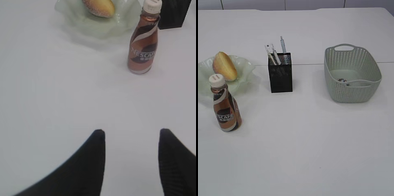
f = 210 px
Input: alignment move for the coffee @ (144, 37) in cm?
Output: 2.7 centimetres to the right, 2.1 centimetres up
